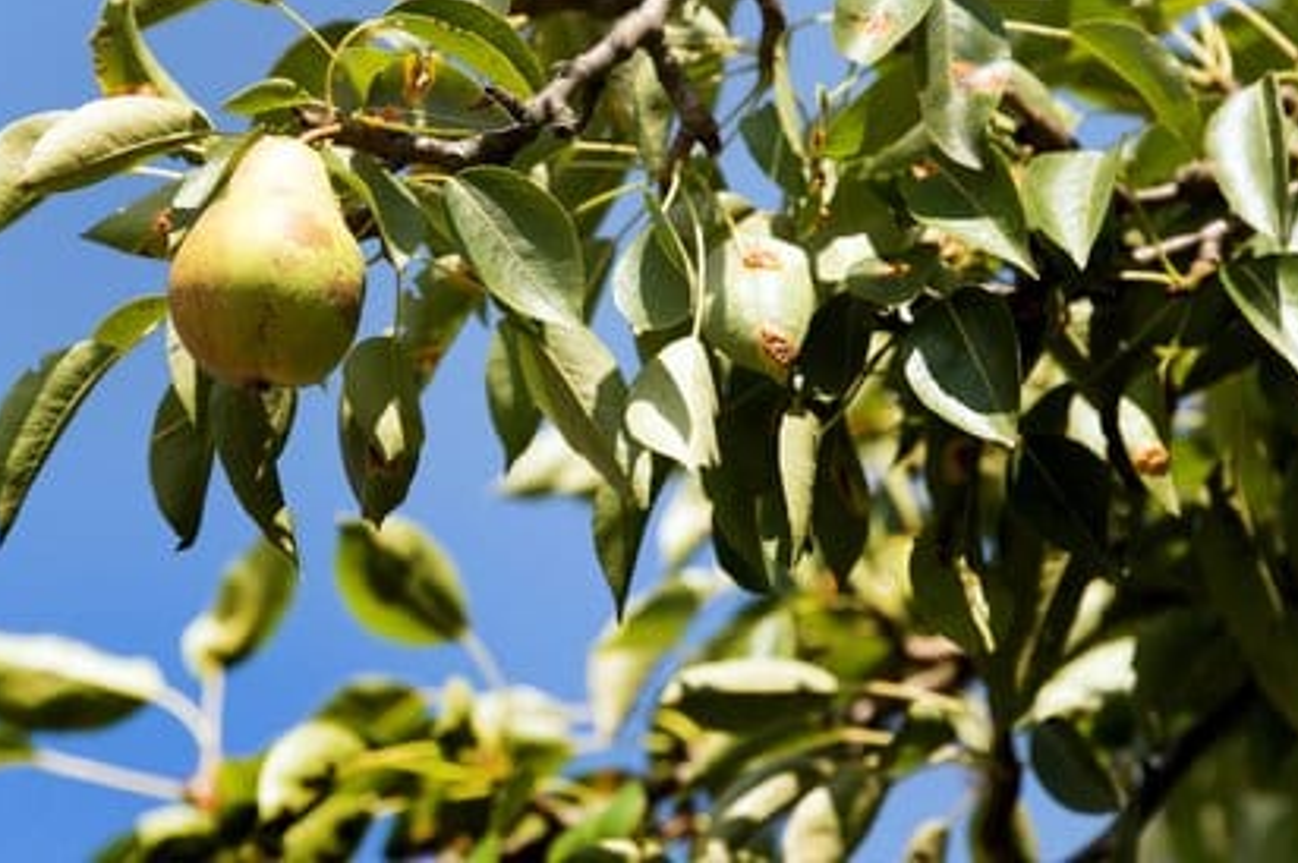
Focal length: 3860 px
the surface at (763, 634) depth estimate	126.4 cm
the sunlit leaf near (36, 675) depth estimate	118.3 cm
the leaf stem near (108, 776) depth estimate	118.4 cm
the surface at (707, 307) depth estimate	88.3 cm
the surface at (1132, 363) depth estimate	96.3 cm
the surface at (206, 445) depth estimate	88.6 cm
